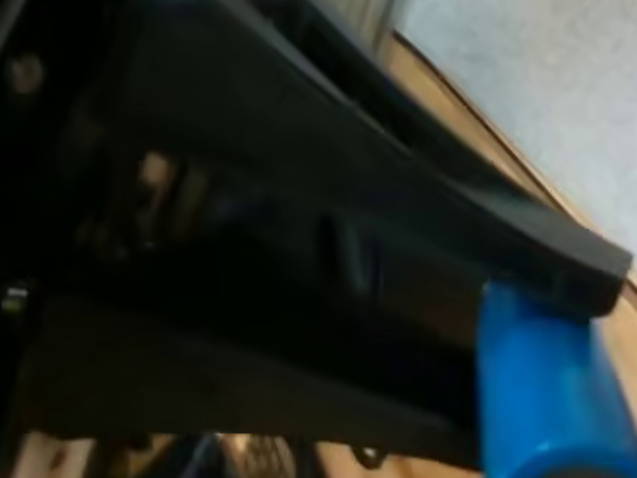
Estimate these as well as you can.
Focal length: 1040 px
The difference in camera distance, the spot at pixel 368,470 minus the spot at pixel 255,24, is 45 cm.
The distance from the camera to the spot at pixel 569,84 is 45 cm.
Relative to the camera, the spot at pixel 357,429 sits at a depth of 14 cm.
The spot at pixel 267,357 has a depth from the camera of 14 cm.
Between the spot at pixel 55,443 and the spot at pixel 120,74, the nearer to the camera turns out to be the spot at pixel 120,74.
